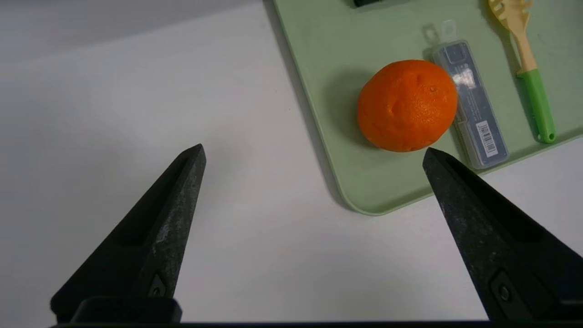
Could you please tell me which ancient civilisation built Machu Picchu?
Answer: The Inca civilisation
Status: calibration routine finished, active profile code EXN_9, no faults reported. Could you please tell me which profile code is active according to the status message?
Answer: The active profile code is EXN_9.
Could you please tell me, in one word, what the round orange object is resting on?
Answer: Tray
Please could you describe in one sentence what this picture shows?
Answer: Two black gripper fingers are held over a white surface, beside a green tray holding a round orange object, a slim grey case with a barcode label, and a utensil with a green handle.
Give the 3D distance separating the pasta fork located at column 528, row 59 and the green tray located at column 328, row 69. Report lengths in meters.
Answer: 0.205 meters
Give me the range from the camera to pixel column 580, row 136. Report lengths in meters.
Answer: 0.306 meters
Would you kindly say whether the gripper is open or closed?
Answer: It is open
